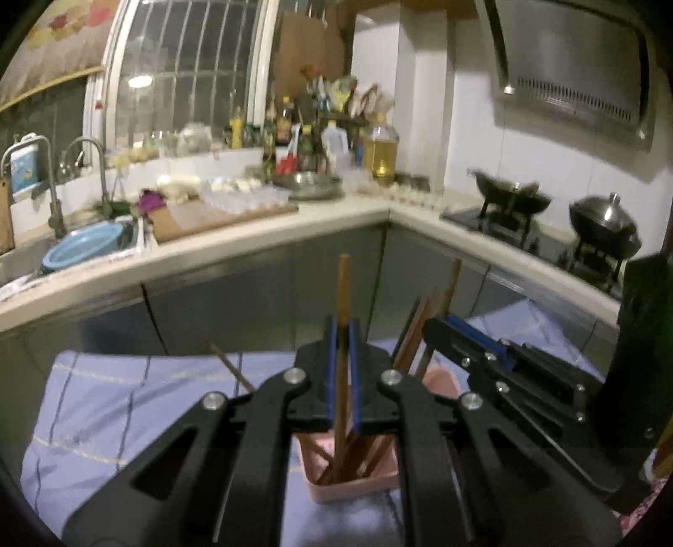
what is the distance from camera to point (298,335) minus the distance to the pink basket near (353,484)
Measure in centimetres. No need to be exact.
63cm
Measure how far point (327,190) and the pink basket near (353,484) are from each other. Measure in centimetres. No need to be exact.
82cm
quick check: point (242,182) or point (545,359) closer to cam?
point (545,359)
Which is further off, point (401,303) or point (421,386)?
point (401,303)
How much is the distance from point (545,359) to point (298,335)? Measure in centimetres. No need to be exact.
72cm
